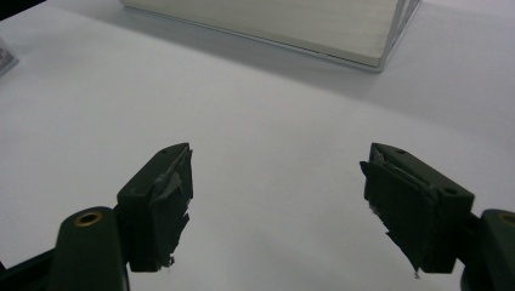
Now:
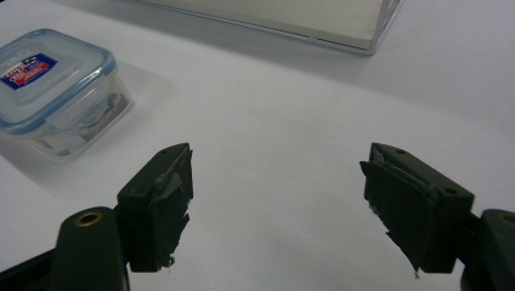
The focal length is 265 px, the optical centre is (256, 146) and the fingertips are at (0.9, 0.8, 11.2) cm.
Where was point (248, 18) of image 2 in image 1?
[262, 33]
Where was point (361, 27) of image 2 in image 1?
[370, 45]
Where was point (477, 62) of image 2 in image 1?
[482, 82]
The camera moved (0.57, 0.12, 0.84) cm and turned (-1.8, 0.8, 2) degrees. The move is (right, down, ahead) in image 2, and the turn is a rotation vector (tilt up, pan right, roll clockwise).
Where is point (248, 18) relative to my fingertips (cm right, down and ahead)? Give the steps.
Same point in image 1: (262, 33)
Lens distortion: small
Corrected for the turn = (262, 33) rotated by (1.8, -0.8, -2) degrees = (254, 23)
Parallax in x = 254 − 248 = 6 px, too small to triangulate
Estimated depth ≈ 27.4 cm
Right of the camera = (x − centre x) × depth / focal length = (248 − 256) × 27.4 / 265 = -0.8 cm
Down from the camera = (y − centre y) × depth / focal length = (18 − 146) × 27.4 / 265 = -13.2 cm
Offset = (right, down, depth) − fingertips = (-0.8, -13.2, 27.4) − (0.9, 0.8, 11.2) = (-1.7, -14.0, 16.2) cm
Between the fingers? no
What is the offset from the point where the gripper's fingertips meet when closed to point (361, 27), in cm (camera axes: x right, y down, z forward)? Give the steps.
Same point in image 1: (370, 45)
Lens distortion: small
Corrected for the turn = (370, 45) rotated by (1.8, -0.8, -2) degrees = (363, 32)
Parallax in y = 32 − 27 = 5 px, too small to triangulate
Estimated depth ≈ 23.7 cm
Right of the camera ≈ 9.5 cm
Down from the camera ≈ -10.8 cm
Offset = (right, down, depth) − fingertips = (9.5, -10.8, 23.7) − (0.9, 0.8, 11.2) = (8.6, -11.6, 12.5) cm
Between the fingers? no
